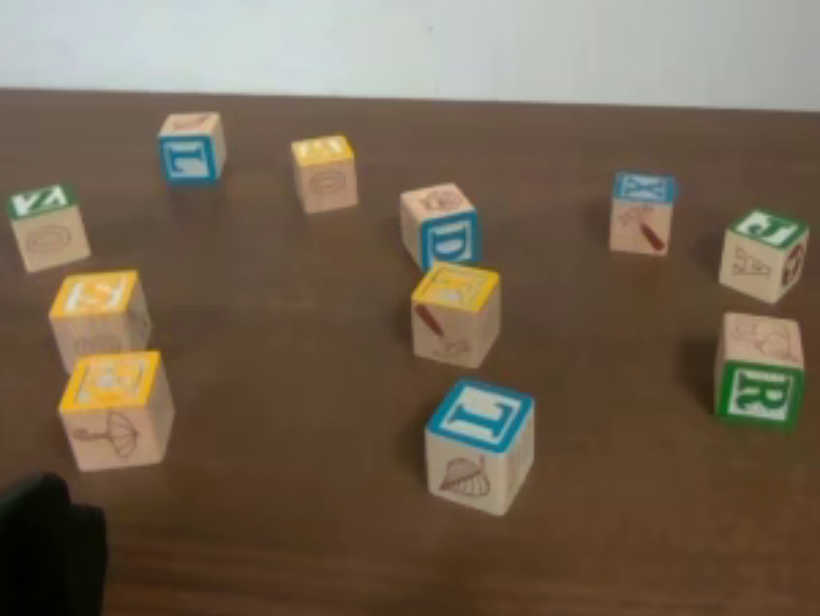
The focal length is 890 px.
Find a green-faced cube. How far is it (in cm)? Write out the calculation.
Location: (758, 361)
Edges: (754, 422), (767, 317)
Apparent span = sqrt((767 - 754)^2 + (422 - 317)^2) = 106 px
True span ≈ 4.2 cm
Distance from the camera = focal length * true span / apparent span = 890 * 4.2 / 106 = 35.3 cm
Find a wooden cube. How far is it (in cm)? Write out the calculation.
Location: (480, 423)
Edges: (459, 503), (497, 389)
Apparent span = sqrt((497 - 459)^2 + (503 - 389)^2) = 120 px
True span ≈ 4.2 cm
Distance from the camera = focal length * true span / apparent span = 890 * 4.2 / 120 = 31.1 cm
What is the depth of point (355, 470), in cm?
32.9
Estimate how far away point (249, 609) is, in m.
0.279
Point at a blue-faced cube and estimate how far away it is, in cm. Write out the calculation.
Location: (189, 140)
Edges: (192, 113), (192, 183)
Apparent span = 183 - 113 = 70 px
True span ≈ 4.2 cm
Distance from the camera = focal length * true span / apparent span = 890 * 4.2 / 70 = 53.4 cm
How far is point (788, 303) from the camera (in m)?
0.426
